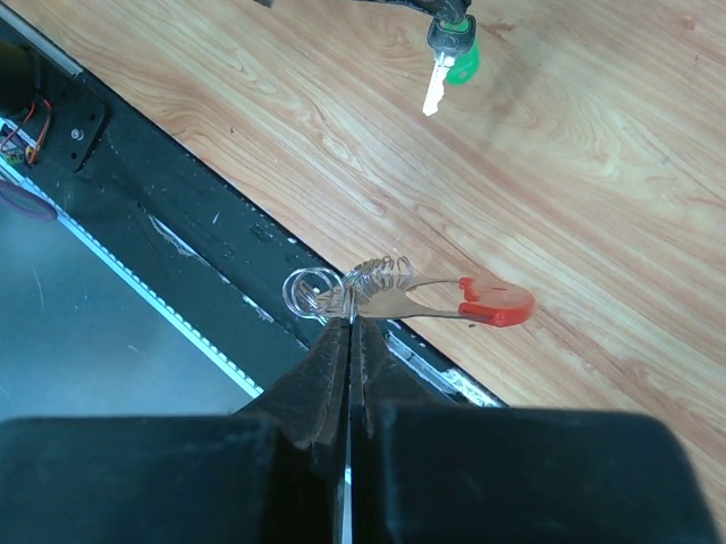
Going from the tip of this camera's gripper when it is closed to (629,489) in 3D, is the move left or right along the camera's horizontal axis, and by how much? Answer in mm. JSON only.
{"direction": "right", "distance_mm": 27}

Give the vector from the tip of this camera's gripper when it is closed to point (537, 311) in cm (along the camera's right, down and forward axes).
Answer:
(13.0, 1.0, 18.9)

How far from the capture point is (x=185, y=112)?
40.2cm

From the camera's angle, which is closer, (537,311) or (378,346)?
(378,346)

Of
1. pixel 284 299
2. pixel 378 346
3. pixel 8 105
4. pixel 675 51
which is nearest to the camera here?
pixel 378 346

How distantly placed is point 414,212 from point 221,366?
0.680 ft

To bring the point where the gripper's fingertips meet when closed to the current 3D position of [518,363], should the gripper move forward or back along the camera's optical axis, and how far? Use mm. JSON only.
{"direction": "forward", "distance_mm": 196}

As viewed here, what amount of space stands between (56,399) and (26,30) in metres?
0.35

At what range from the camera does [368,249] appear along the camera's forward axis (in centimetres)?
36.9

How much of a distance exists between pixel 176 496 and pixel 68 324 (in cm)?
50.4

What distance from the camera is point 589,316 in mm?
329

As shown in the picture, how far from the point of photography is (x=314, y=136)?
0.37 metres

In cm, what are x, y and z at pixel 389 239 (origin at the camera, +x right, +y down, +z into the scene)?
(2.0, -2.4, 36.3)

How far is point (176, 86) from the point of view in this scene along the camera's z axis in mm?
403

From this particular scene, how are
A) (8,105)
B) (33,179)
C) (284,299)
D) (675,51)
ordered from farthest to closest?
1. (33,179)
2. (8,105)
3. (284,299)
4. (675,51)

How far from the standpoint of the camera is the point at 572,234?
1.073 ft

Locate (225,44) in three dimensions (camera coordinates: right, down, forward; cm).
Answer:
(-11.1, -18.3, 38.6)

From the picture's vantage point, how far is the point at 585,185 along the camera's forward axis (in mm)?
322

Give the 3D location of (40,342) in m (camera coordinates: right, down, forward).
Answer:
(-0.318, 0.070, 0.468)

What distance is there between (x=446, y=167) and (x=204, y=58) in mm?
219

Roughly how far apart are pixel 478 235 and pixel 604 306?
0.311 ft

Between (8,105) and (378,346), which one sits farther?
(8,105)

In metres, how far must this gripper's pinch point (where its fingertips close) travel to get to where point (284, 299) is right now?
0.24

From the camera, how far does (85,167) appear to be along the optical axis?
0.43 metres

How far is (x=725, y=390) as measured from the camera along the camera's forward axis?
0.31m

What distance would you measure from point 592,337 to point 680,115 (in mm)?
150

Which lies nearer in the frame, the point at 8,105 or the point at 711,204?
the point at 711,204
